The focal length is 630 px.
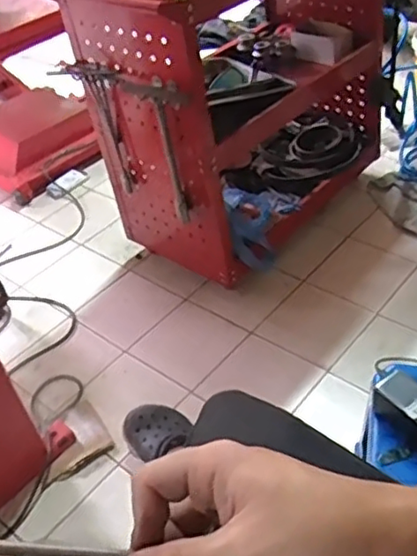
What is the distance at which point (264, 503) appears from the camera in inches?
10.82

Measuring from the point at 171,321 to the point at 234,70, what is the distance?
26.68 inches

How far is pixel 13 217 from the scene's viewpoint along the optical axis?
2033 mm

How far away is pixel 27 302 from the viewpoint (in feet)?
5.385

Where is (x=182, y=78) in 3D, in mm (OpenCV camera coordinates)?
(-49, -370, 1147)

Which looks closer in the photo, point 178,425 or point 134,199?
point 178,425

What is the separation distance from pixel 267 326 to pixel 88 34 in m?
0.743

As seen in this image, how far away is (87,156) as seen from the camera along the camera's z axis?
2075 mm

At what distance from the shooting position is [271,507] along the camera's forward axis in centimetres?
27.3

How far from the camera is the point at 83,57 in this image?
4.421ft

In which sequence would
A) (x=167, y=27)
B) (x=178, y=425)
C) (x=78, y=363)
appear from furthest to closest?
1. (x=78, y=363)
2. (x=178, y=425)
3. (x=167, y=27)

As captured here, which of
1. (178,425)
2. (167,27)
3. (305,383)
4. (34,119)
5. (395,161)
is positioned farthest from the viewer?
(34,119)

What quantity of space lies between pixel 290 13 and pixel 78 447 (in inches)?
49.86

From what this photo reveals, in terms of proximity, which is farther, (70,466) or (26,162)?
(26,162)

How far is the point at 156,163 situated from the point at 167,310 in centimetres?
36.7

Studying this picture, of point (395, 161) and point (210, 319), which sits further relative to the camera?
point (395, 161)

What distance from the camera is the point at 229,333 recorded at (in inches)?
57.43

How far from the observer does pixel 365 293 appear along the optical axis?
1511mm

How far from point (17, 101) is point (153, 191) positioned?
46.42 inches

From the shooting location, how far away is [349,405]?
1.286 m

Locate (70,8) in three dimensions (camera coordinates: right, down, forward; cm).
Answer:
(-27.9, -54.4, 125.3)

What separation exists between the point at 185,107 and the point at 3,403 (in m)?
0.631

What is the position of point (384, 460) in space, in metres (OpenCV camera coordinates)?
(0.240, 0.247, 0.863)
